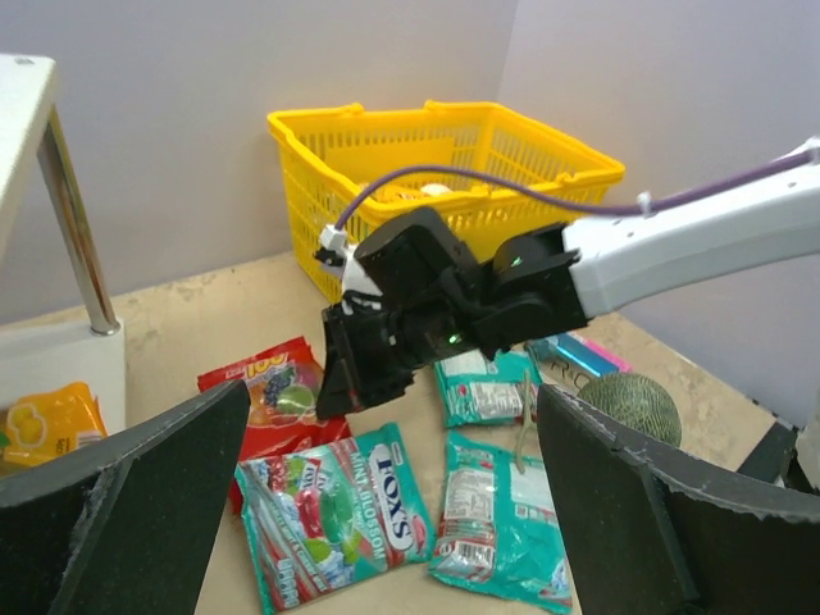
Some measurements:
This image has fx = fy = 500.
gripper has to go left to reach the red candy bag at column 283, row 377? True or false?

True.

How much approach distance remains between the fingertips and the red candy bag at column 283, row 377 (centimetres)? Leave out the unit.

22.2

